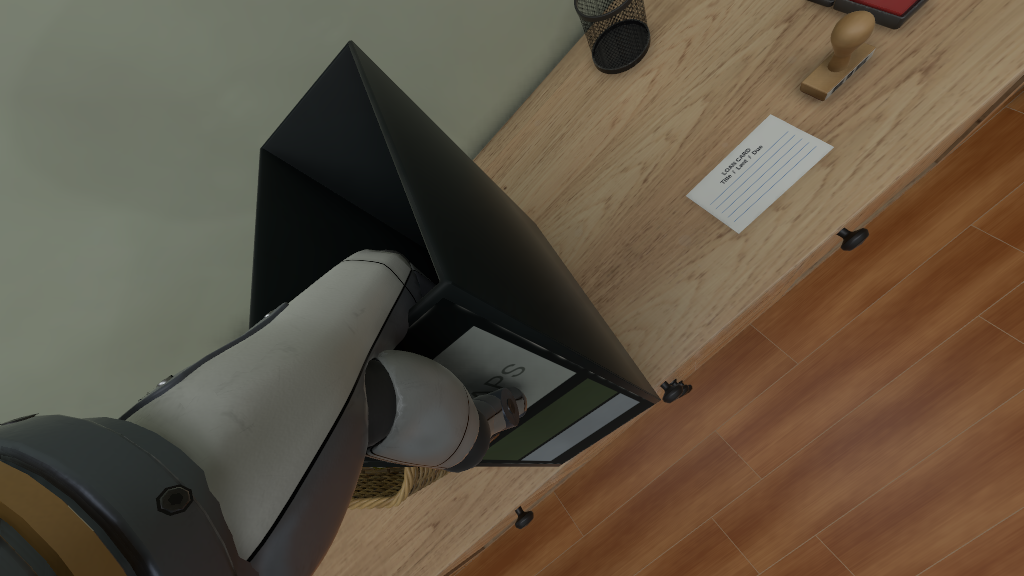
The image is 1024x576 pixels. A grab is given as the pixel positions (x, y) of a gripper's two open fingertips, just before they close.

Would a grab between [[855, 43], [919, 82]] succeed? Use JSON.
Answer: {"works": false, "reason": "finger_hits_object"}

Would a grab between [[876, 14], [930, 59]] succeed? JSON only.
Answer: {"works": false, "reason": "misses"}

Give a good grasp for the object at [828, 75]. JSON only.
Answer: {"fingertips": [[801, 58], [893, 28]]}

